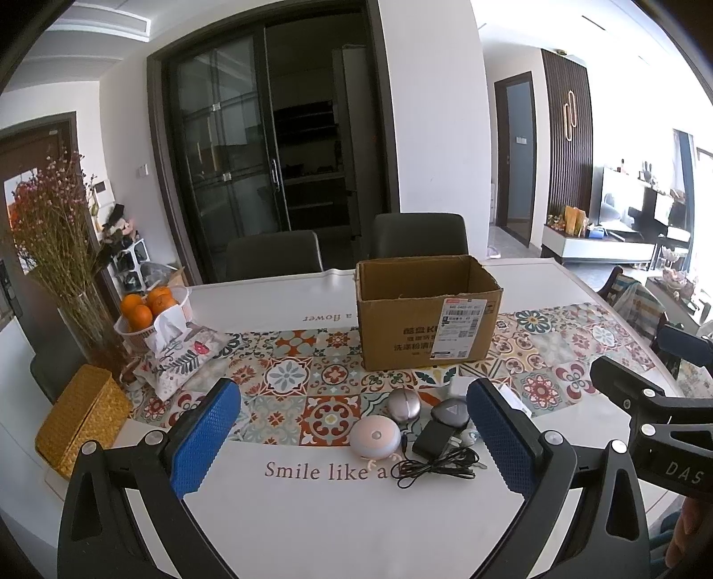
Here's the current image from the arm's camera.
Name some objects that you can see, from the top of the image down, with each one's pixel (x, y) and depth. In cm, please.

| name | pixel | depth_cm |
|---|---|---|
| black chair | [394, 235] | 101.0 |
| black chair | [262, 255] | 93.7 |
| brown cardboard box | [400, 301] | 41.1 |
| orange fruit | [129, 301] | 60.3 |
| orange fruit | [161, 303] | 59.4 |
| orange fruit | [141, 318] | 54.5 |
| white fruit basket | [136, 340] | 54.3 |
| white patterned bag | [167, 371] | 45.3 |
| silver computer mouse | [403, 405] | 39.1 |
| pink round device | [374, 437] | 34.5 |
| black power adapter | [430, 444] | 32.9 |

